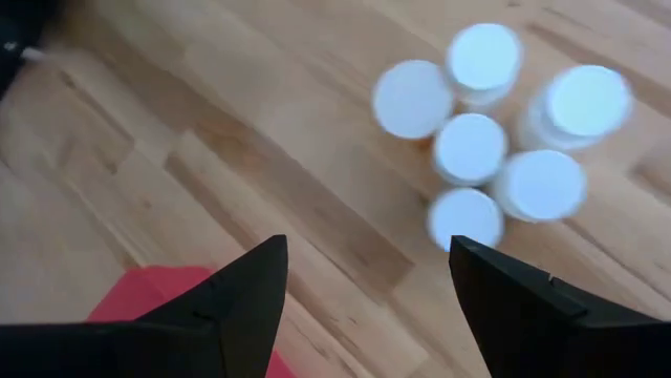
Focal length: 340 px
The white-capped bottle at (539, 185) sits 171 mm from the camera.
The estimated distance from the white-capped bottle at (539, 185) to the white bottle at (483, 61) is 71 mm.
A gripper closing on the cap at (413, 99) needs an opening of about 42 mm.
